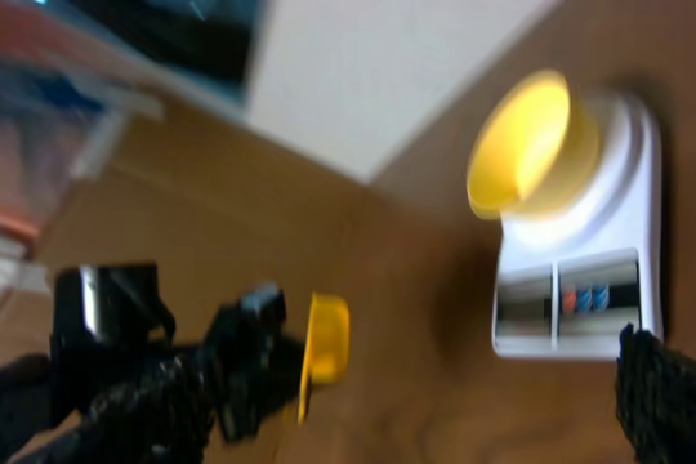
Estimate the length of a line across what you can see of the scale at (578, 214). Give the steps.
Physical size ≈ 20.2 cm
Opposite edges: (563, 79), (566, 357)
Apparent size = sqrt((566 - 563)^2 + (357 - 79)^2) = 278 px
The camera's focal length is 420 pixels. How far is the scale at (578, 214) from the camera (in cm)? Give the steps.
Depth = focal length * physical size / apparent size = 420 * 20.2 / 278 = 30.5 cm
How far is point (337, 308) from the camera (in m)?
0.344
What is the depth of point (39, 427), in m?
0.297
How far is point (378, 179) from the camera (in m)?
0.995
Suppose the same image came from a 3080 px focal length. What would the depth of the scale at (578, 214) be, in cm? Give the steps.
Depth = focal length * physical size / apparent size = 3080 * 20.2 / 278 = 223.8 cm
